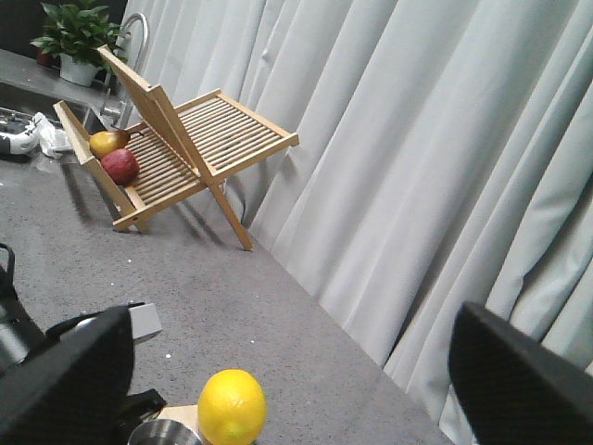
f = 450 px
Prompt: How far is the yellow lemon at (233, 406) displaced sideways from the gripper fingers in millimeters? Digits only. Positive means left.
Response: 57

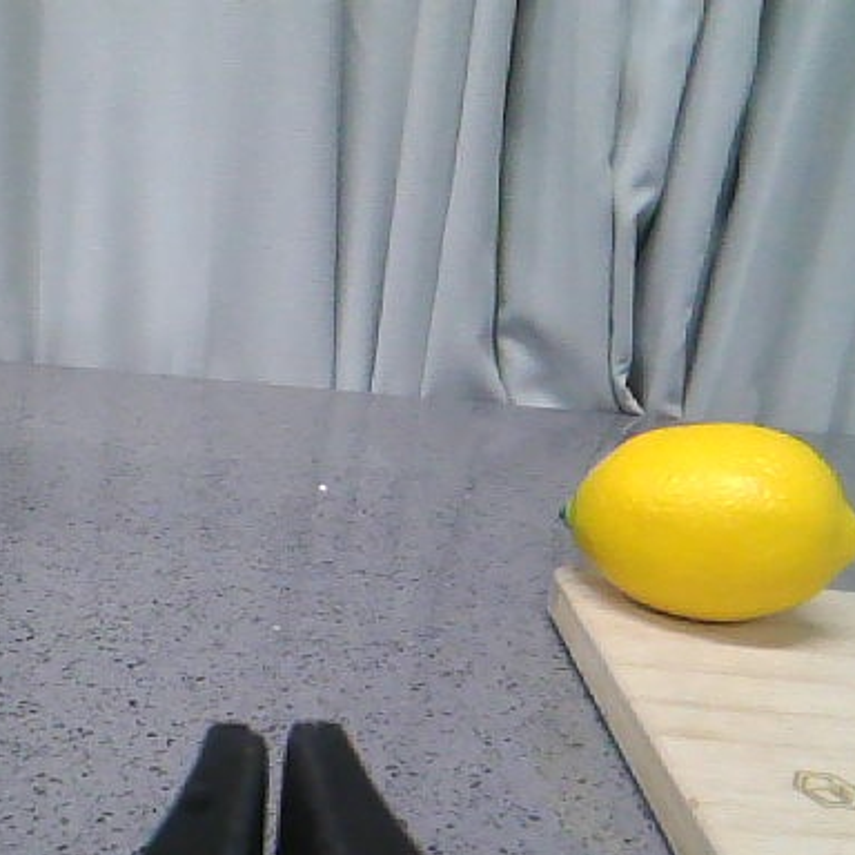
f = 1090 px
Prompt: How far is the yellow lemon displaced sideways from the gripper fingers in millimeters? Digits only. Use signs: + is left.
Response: -138

